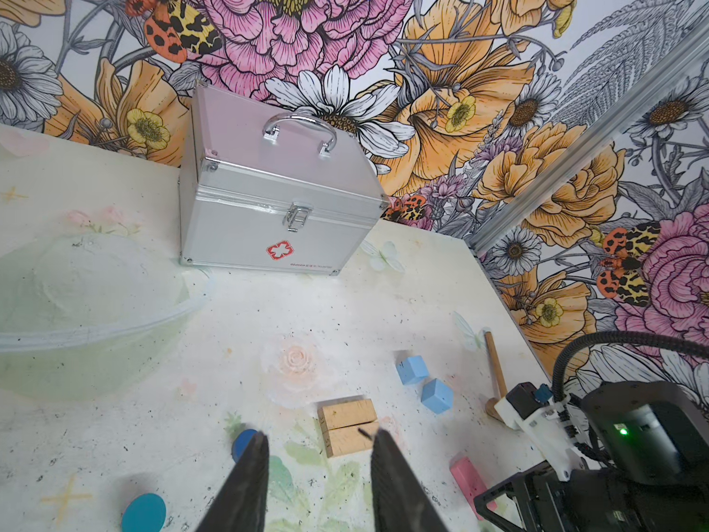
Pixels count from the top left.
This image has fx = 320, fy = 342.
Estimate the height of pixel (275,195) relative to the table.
approx. 13.5 cm
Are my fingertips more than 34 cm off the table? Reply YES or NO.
NO
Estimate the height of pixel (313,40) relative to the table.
approx. 24.0 cm
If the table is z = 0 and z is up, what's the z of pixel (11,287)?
approx. 0.0 cm
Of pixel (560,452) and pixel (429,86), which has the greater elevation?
pixel (429,86)
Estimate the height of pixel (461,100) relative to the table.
approx. 26.3 cm
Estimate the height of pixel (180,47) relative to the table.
approx. 16.5 cm
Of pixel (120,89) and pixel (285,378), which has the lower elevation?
pixel (285,378)
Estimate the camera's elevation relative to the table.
approx. 35.6 cm
